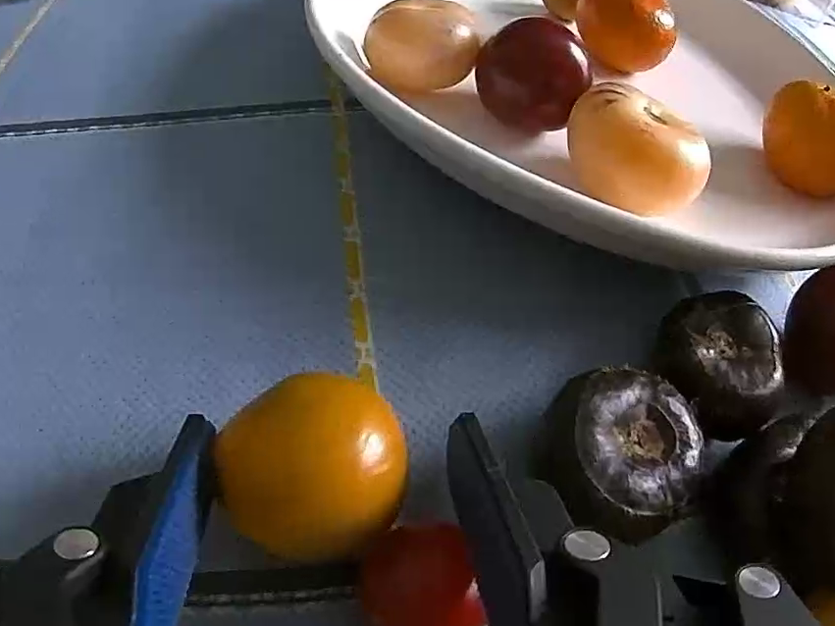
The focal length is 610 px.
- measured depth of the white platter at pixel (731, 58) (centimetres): 26
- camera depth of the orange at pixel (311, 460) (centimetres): 10
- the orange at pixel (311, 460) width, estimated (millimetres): 35
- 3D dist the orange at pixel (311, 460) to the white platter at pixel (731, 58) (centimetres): 31
